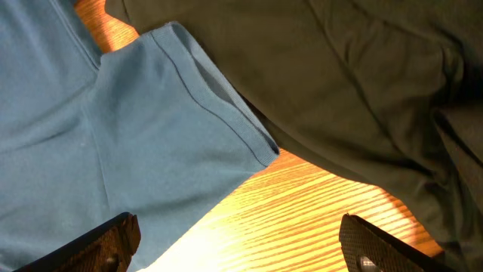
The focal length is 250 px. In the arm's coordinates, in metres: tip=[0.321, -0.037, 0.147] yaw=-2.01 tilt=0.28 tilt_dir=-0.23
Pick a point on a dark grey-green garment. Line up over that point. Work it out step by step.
Dark grey-green garment: pixel (348, 68)
Going straight down, the gripper lands at: (249, 147)
Offset right in the picture ≈ 0.093 m
Offset up in the picture ≈ 0.078 m
Picture right, in the arm's axes = (cos(yaw), sin(yaw)) = (cos(-2.01), sin(-2.01)) = (-0.425, -0.905)
Picture up, in the arm's axes = (-sin(yaw), cos(yaw)) = (0.905, -0.425)
Move = offset right * picture right + offset up * picture up = 0.093 * (-0.425, -0.905) + 0.078 * (0.905, -0.425) = (0.031, -0.117) m
Target = tip + move = (0.321, -0.037) + (0.031, -0.117) = (0.352, -0.154) m
Distance to move = sqrt(0.031^2 + (-0.117)^2) = 0.121 m
Lined up already (within 0.02 m)? 0.121 >= 0.02, so no
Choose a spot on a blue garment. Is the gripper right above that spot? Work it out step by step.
Blue garment: pixel (134, 137)
Going straight down, the gripper lands at: (249, 147)
Offset right in the picture ≈ -0.122 m
Offset up in the picture ≈ 0.007 m
Picture right, in the arm's axes = (cos(yaw), sin(yaw)) = (cos(-2.01), sin(-2.01)) = (-0.425, -0.905)
Picture up, in the arm's axes = (-sin(yaw), cos(yaw)) = (0.905, -0.425)
Move = offset right * picture right + offset up * picture up = -0.122 * (-0.425, -0.905) + 0.007 * (0.905, -0.425) = (0.058, 0.107) m
Target = tip + move = (0.321, -0.037) + (0.058, 0.107) = (0.379, 0.070) m
Distance to move = sqrt(0.058^2 + 0.107^2) = 0.122 m
Lined up (within 0.02 m)? 0.122 >= 0.02, so no
